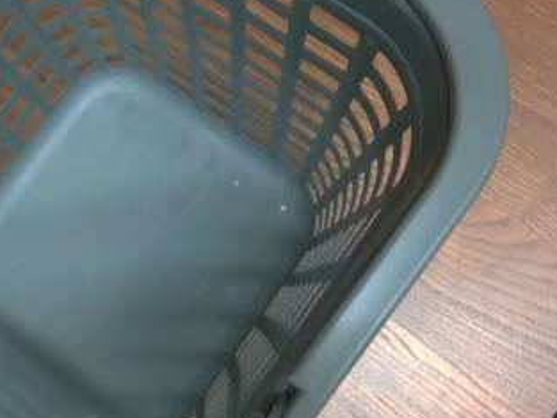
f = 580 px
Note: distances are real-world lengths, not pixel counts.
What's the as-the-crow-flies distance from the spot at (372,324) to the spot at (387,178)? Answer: 11.7 cm.
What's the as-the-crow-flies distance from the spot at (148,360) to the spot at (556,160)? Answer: 36.6 cm.
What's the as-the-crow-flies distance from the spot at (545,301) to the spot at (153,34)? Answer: 36.0 cm.
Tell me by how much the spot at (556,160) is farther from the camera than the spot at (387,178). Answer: 19.8 cm.
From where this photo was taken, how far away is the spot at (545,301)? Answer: 47.1 cm.
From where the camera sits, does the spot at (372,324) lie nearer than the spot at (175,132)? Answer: Yes.
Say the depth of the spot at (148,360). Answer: 43.6 cm.
